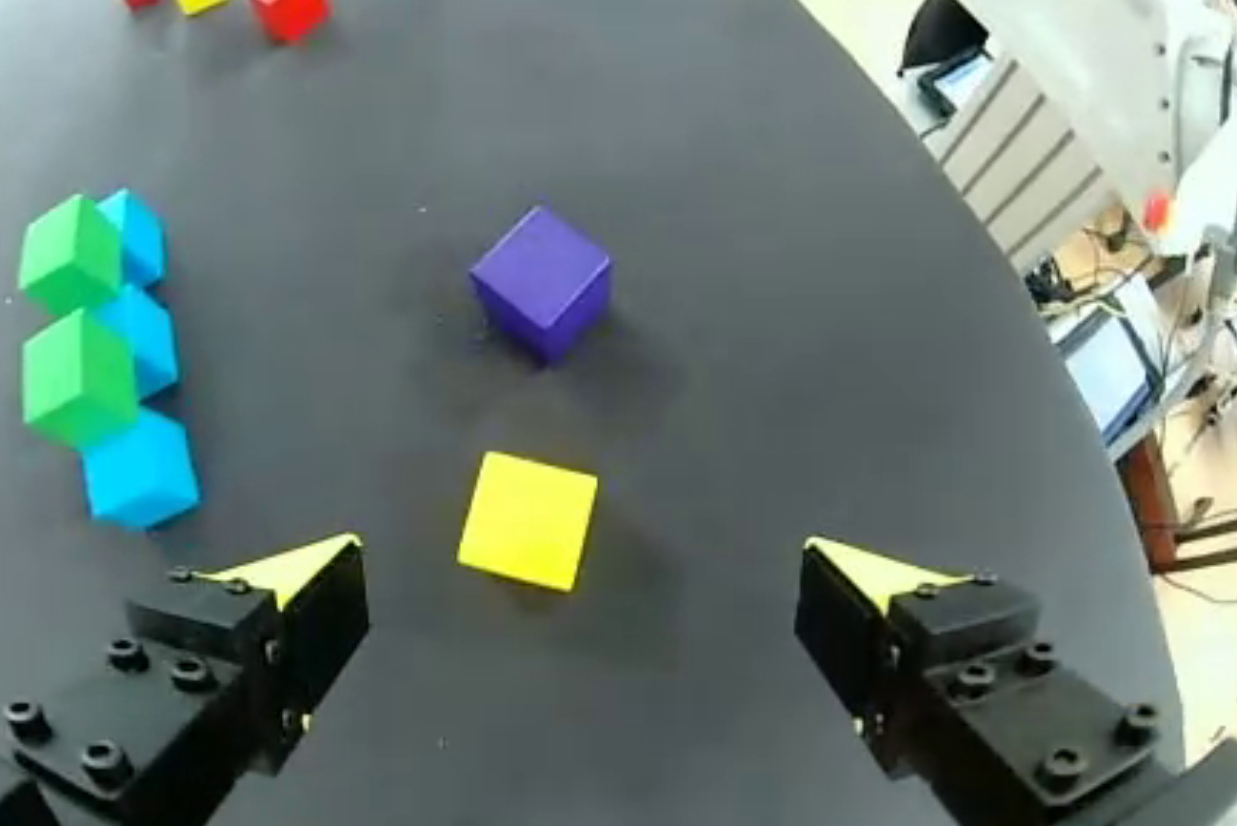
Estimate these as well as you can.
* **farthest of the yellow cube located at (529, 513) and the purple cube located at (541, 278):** purple cube
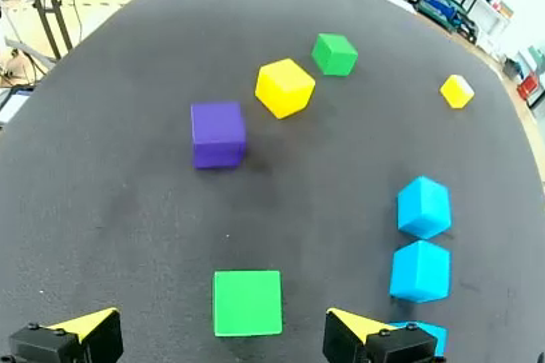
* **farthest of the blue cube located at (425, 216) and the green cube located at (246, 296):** blue cube
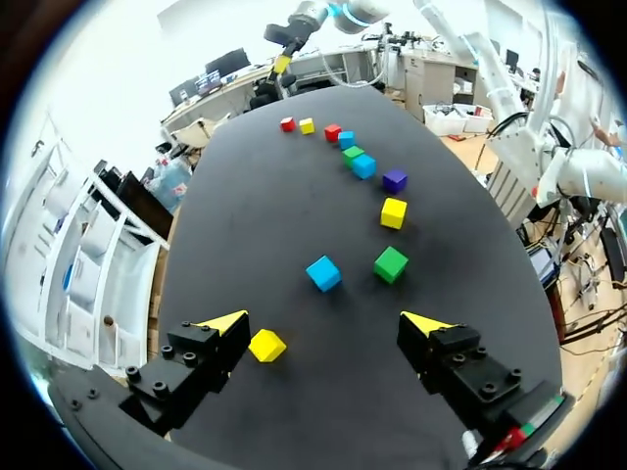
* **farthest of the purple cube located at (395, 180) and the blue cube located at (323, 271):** purple cube
